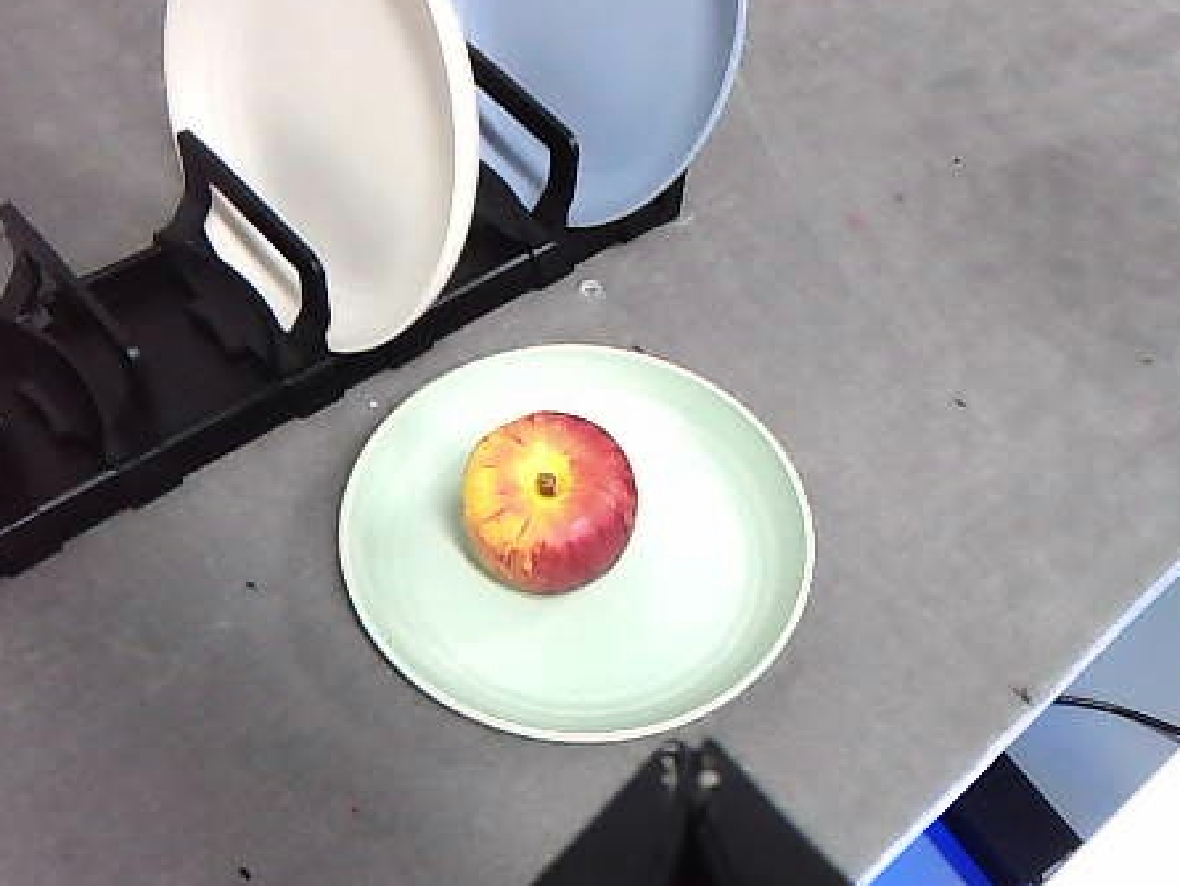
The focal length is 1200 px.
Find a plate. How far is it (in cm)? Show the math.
Location: (697, 591)
Edges: (339, 540), (810, 540)
Size in the image = 810 - 339 = 471 px
Physical size ≈ 20.0 cm
Depth = focal length * physical size / size in the image = 1200 * 20.0 / 471 = 51.0 cm
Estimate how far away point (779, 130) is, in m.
0.700
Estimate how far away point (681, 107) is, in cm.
56.4
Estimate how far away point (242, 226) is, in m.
0.578
